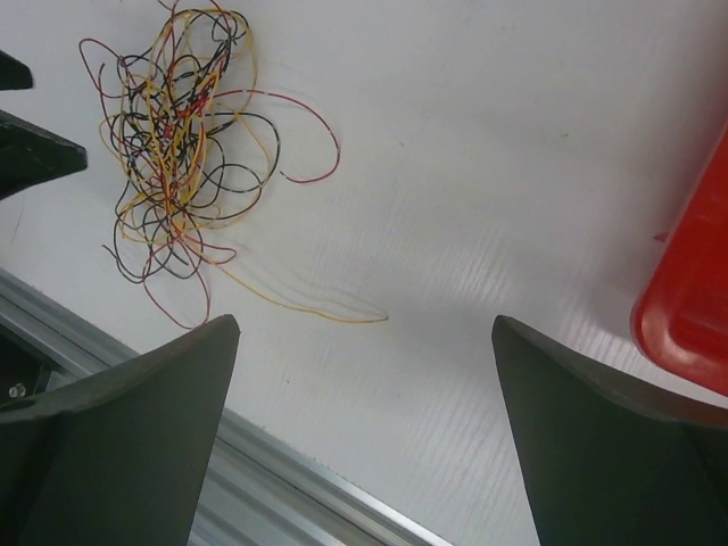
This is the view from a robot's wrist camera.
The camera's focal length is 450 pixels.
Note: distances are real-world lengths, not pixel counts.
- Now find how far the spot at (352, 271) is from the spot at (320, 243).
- 0.031 metres
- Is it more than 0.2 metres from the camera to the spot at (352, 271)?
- Yes
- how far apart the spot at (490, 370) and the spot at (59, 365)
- 0.372 metres
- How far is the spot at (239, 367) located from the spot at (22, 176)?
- 0.182 metres
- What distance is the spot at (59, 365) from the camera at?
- 0.393 metres
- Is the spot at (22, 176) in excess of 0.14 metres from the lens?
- Yes
